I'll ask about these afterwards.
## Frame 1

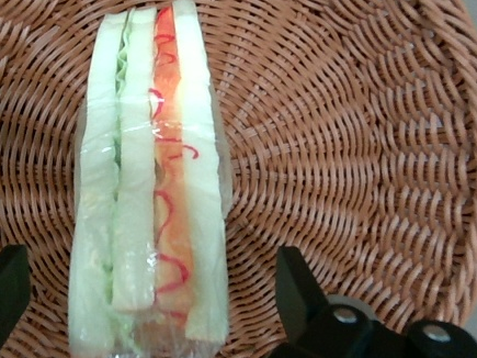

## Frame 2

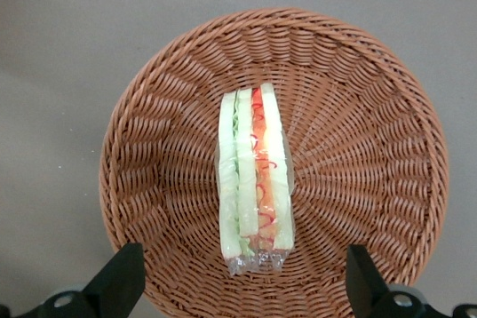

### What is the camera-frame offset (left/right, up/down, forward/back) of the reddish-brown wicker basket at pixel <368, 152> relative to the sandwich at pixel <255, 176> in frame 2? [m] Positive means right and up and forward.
[0.103, 0.012, 0.089]

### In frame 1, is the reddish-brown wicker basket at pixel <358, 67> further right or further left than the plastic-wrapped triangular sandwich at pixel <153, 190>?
right

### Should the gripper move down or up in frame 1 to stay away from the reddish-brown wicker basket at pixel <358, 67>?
down

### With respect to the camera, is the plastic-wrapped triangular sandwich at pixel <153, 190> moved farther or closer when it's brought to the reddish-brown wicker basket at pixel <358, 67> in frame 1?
farther

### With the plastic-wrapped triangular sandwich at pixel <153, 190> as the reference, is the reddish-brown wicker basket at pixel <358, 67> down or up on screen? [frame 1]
up

